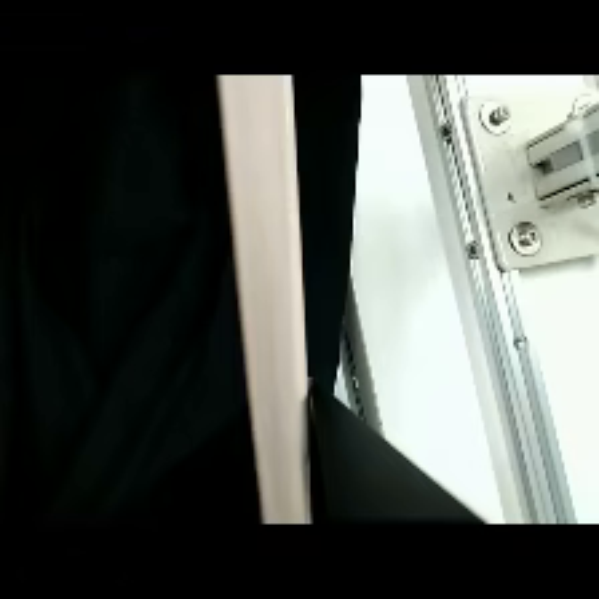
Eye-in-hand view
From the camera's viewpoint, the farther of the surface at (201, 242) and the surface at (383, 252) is the surface at (383, 252).
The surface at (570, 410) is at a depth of 14.7 inches.
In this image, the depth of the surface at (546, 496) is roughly 14.0 inches.
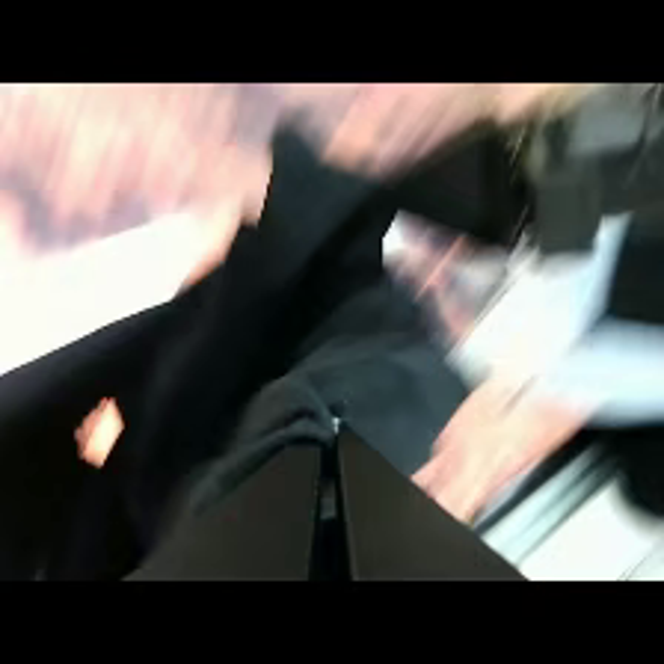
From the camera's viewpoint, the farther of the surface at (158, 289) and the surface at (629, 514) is the surface at (629, 514).
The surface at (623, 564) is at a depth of 30.9 inches.
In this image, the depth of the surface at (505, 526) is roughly 29.7 inches.
